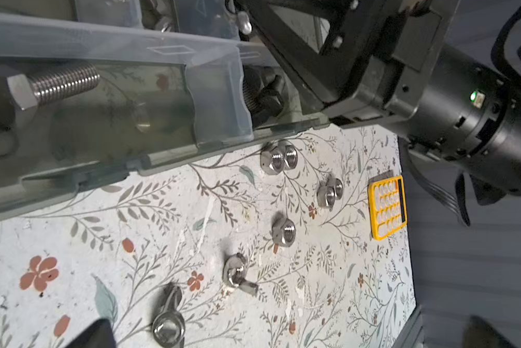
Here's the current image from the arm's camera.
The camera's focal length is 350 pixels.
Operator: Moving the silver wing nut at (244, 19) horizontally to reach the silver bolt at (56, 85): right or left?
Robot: Left
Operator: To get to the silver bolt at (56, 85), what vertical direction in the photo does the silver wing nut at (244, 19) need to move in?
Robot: Down
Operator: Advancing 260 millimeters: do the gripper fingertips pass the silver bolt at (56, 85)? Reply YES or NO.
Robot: YES
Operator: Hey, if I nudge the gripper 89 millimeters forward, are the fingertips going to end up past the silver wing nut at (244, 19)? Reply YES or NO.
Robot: NO
